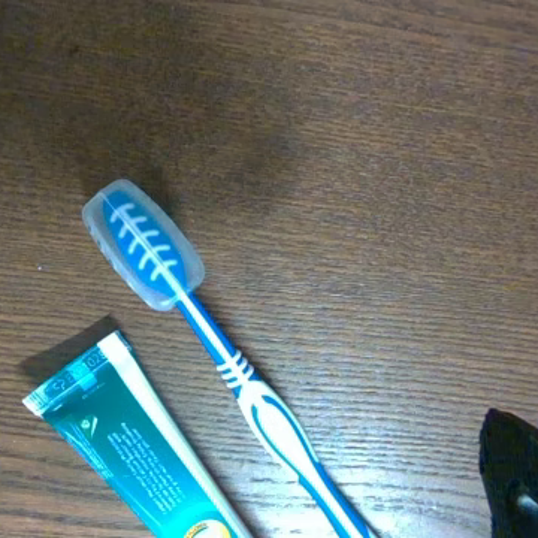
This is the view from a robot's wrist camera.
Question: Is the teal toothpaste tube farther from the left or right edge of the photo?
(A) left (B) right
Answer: B

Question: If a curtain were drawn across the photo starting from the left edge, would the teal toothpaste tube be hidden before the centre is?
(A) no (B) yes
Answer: B

